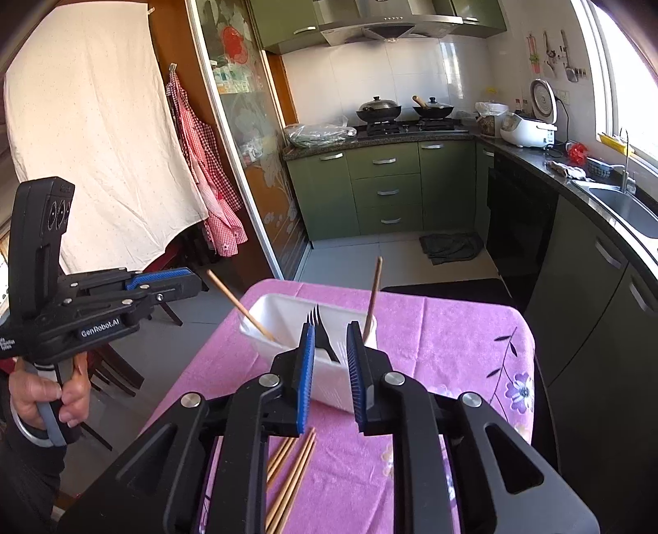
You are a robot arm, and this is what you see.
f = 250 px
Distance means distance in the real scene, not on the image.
Between the spot at pixel (302, 138) and the spot at pixel (285, 229), what's the distance? Use a full sentence.
Measured in 3D, the distance from the spot at pixel (302, 138) to the spot at pixel (285, 229) is 0.63m.
is the spot at pixel (285, 229) more distant from the lens than the spot at pixel (266, 199)
Yep
Distance, the spot at pixel (266, 199) to the spot at pixel (400, 244)? Use a full sentence.
As the crow flies, the spot at pixel (266, 199) to the spot at pixel (400, 244) is 1.03m.
Would you say the spot at pixel (229, 131) or the spot at pixel (400, 244) is farther from the camera? Use a full sentence.
As for the spot at pixel (229, 131) and the spot at pixel (400, 244), the farther away is the spot at pixel (400, 244).
what depth is the spot at pixel (282, 133) at
Use a full sentence.
The camera sees the spot at pixel (282, 133) at a depth of 1.61m.
I'd like the distance from the camera to the spot at pixel (302, 138). Use a full sentence.
From where the picture was taken, the spot at pixel (302, 138) is about 1.52m away.
Is the spot at pixel (372, 89) out past 2.4m from the camera?
Nope
